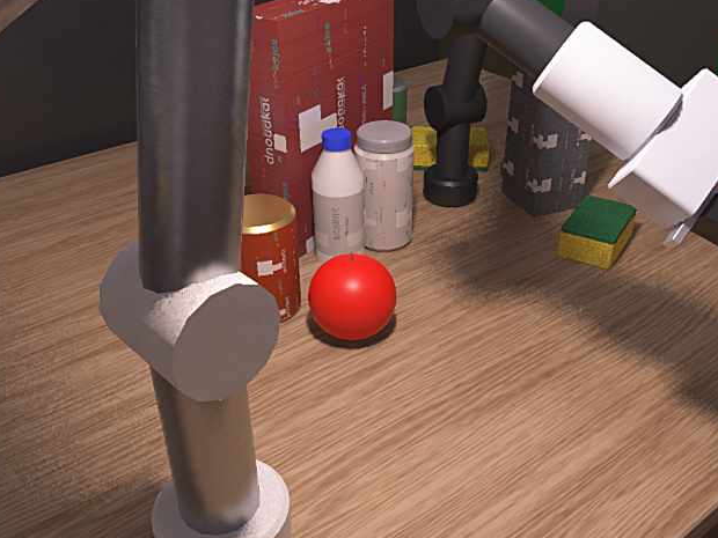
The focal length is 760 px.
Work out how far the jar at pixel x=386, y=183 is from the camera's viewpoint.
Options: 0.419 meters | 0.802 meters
0.802 meters

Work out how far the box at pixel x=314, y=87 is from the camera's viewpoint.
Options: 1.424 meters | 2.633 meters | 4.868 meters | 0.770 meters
0.770 meters

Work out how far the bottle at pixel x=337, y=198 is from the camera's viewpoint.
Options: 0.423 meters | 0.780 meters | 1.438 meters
0.780 meters

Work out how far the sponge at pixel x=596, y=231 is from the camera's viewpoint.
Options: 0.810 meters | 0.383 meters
0.810 meters

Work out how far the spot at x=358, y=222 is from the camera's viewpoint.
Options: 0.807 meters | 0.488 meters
0.807 meters

